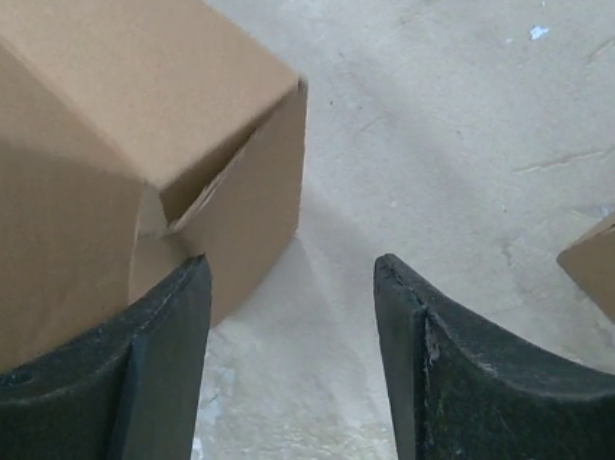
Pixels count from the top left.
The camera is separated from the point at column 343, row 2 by 26cm.
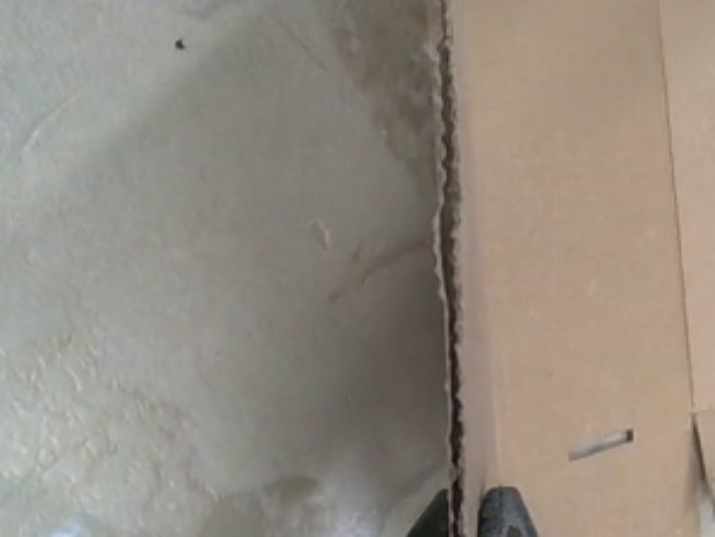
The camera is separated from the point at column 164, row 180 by 25cm.
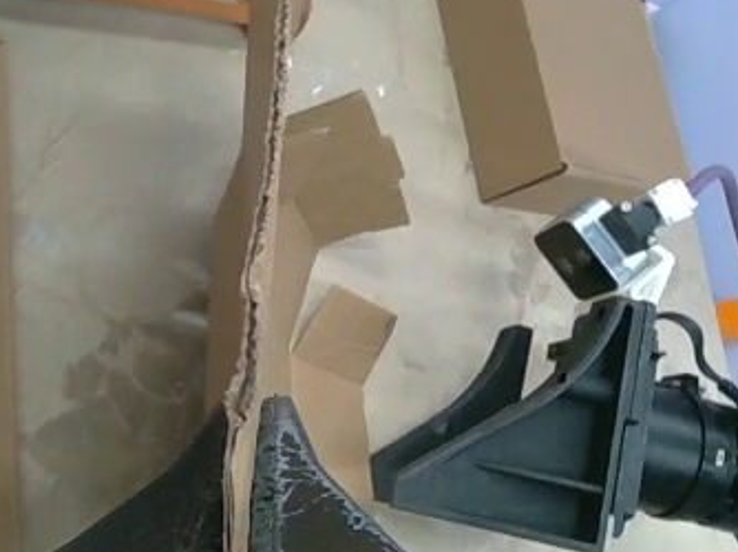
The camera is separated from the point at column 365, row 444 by 42cm.
